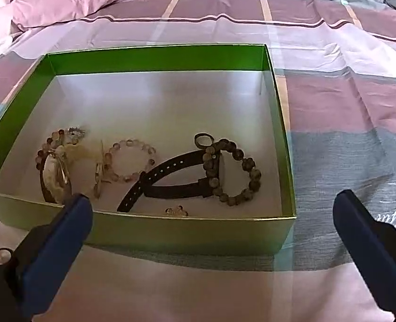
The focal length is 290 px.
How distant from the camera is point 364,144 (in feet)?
0.935

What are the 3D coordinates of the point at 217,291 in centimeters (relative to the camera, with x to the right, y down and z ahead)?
(1.3, 10.5, 21.5)

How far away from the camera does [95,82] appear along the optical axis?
34.6cm

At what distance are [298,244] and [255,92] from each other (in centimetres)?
19.0

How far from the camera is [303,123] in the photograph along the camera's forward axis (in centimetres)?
31.6

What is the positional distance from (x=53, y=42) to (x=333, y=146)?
51.0cm

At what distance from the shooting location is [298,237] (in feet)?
0.772

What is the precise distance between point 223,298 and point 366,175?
0.601ft

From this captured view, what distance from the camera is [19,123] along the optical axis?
280 mm

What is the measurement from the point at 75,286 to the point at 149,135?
18.1cm

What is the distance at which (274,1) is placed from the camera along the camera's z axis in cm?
53.5

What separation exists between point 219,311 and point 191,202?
102 mm

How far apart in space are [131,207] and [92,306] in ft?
0.327

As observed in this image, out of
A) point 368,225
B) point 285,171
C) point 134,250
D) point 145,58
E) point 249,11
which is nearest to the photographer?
point 368,225

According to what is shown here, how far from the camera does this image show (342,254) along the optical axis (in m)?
0.217

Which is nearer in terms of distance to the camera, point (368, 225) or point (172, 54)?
point (368, 225)

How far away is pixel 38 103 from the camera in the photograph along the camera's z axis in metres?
0.314

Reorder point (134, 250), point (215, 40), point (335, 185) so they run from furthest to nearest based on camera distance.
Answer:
point (215, 40) → point (335, 185) → point (134, 250)

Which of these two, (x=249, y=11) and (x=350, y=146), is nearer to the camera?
(x=350, y=146)

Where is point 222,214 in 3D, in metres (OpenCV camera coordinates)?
(0.021, 0.047, 0.252)

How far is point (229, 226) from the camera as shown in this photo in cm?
18.2

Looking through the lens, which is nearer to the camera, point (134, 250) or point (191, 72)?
point (134, 250)

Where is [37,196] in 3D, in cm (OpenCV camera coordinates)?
(-17.0, 4.4, 27.4)
